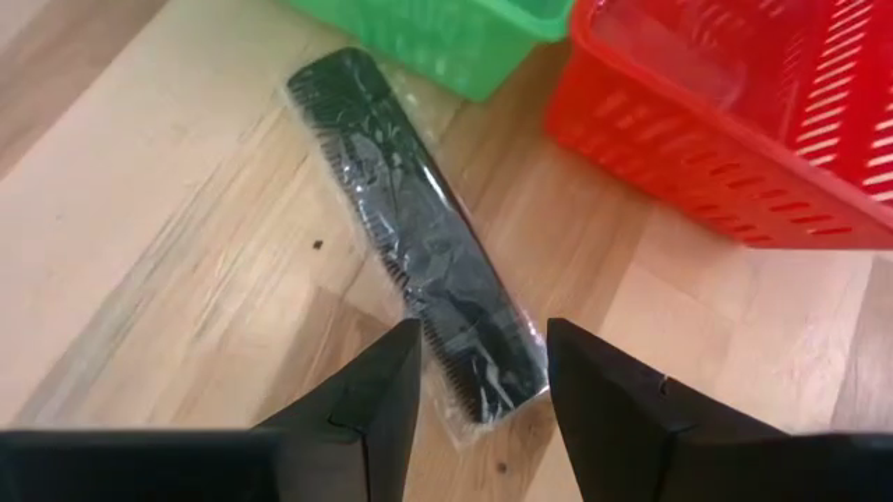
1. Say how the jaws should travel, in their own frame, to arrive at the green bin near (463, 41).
The gripper should go 6mm left, 68mm up and 36mm forward.
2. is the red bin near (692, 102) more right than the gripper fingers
yes
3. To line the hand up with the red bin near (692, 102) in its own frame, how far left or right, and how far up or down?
Aligning the claw with the red bin near (692, 102) in gripper coordinates takes 45mm right and 53mm up.
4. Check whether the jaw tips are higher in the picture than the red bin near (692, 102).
No.
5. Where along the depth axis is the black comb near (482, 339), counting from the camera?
About 137mm.
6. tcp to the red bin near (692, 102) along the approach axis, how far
Around 11mm forward.
